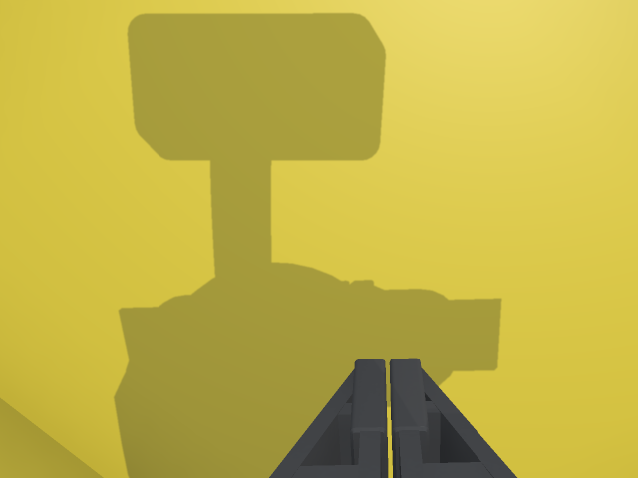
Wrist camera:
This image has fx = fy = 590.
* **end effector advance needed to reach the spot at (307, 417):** 5.6 cm
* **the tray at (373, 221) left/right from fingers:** 0.3 cm left
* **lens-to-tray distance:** 15.9 cm
